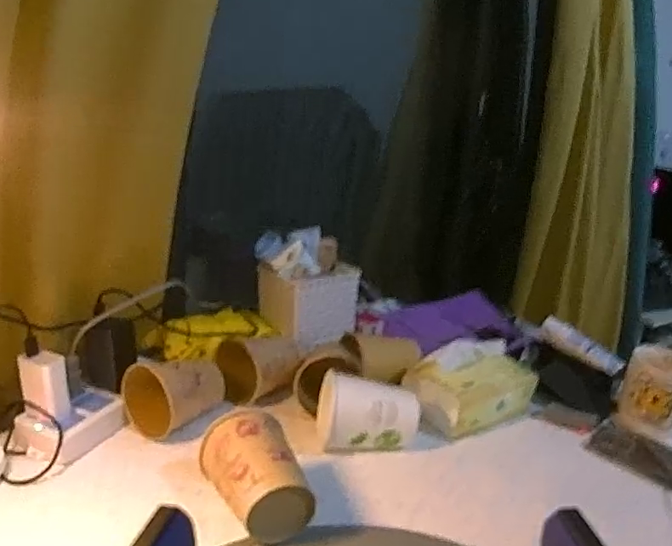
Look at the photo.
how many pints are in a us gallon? 8 pints
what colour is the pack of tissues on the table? pale yellow
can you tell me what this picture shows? a cluttered white table with several paper cups tipped on their sides, a tissue pack, a bin of bits and a power strip, in front of curtains and a dark window.
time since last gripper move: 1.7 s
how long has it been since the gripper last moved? 1.7 s
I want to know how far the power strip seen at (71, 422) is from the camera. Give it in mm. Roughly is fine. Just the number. 416
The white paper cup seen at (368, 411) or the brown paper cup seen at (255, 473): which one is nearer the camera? brown paper cup
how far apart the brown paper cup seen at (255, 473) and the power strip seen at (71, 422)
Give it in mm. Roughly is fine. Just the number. 207
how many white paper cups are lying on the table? one
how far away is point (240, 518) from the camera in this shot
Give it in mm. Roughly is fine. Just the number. 315
